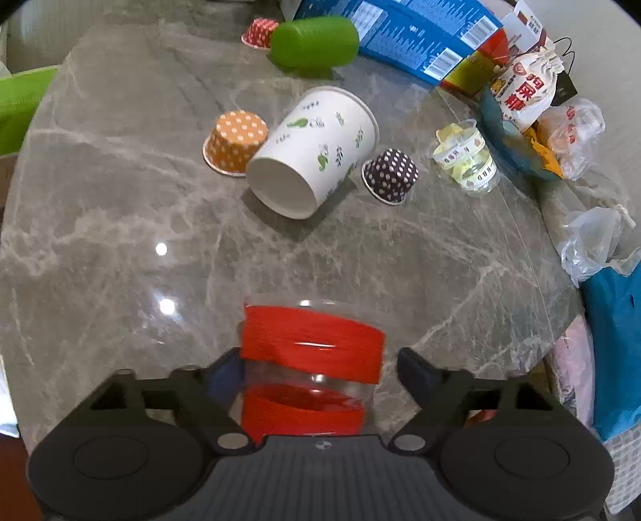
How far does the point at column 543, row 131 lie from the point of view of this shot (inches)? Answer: 16.0
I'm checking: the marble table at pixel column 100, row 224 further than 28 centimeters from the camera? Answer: No
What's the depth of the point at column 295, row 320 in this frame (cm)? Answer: 12.0
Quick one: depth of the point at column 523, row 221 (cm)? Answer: 39.6
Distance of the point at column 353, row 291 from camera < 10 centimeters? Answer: No
